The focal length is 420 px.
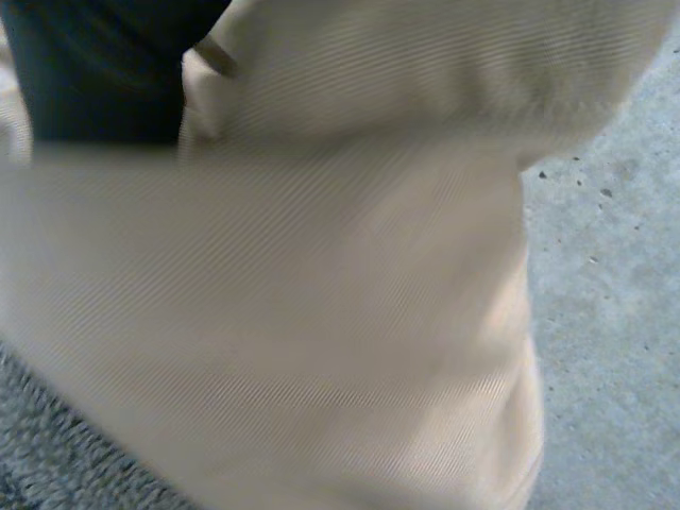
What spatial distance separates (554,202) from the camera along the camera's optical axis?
50.8 cm

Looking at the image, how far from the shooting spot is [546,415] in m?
0.549

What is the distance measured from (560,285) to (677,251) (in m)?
0.127

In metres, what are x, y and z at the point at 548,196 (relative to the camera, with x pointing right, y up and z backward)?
(0.259, 0.068, -0.508)

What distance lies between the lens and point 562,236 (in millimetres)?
510

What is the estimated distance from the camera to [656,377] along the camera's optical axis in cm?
50.1

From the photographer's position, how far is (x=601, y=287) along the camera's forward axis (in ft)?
1.656

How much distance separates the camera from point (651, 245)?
0.481m

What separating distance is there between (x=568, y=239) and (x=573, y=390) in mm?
196

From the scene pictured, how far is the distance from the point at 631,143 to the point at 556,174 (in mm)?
83

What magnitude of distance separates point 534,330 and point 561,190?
7.08 inches

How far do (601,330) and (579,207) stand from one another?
15.5cm

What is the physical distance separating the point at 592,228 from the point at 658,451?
28.9 centimetres

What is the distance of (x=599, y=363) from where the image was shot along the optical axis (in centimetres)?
51.9

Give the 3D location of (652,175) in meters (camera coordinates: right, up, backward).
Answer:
(0.359, 0.086, -0.470)

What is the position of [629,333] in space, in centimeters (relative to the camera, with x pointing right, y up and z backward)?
(35.6, -9.9, -50.3)

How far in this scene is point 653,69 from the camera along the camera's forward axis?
454mm

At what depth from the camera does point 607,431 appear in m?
0.529
